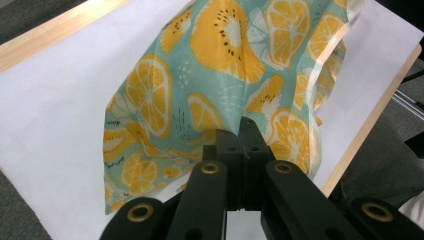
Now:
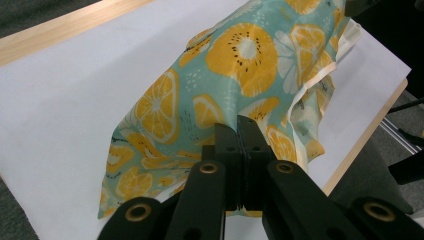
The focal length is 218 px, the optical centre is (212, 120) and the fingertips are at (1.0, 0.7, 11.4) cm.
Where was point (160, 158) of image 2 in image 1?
[155, 150]
